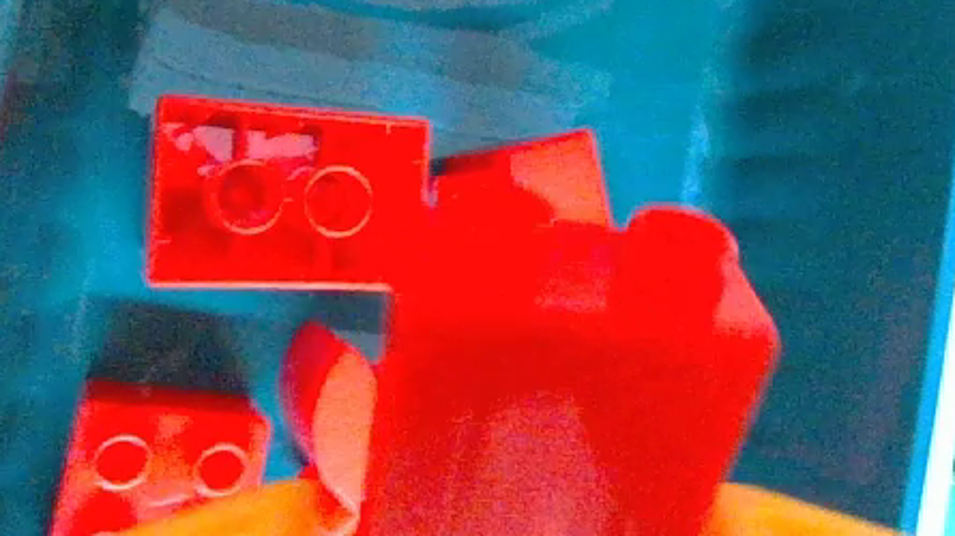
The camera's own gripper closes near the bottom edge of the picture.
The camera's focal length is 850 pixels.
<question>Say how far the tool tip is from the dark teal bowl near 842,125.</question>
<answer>That's about 0.129 metres.</answer>
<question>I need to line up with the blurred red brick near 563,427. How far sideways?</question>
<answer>For the blurred red brick near 563,427: 0.005 metres right.</answer>
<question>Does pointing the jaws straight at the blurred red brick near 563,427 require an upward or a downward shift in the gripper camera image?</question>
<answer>Up.</answer>
